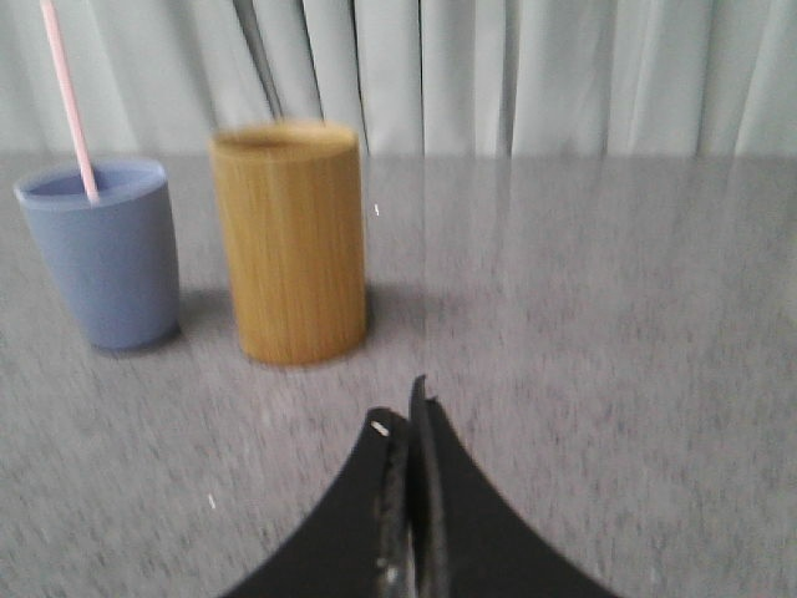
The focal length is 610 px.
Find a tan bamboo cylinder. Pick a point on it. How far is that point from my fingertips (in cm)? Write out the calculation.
Where the fingertips would meet: at (410, 453), depth ≈ 11.7 cm
Tan bamboo cylinder: at (287, 175), depth ≈ 30.3 cm
Forward = object depth - fingertip depth = 30.3 - 11.7 = 18.6 cm
Right of the fingertips ≈ -5.6 cm
Down from the fingertips ≈ -8.6 cm
Distance = √(forward² + right² + down²) = √(18.6² + (-5.6)² + (-8.6)²) = 21.2 cm
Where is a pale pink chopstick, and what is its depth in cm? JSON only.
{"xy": [51, 19], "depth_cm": 35.5}
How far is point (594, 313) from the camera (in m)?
0.402
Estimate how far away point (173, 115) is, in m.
0.799
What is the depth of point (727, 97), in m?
0.702
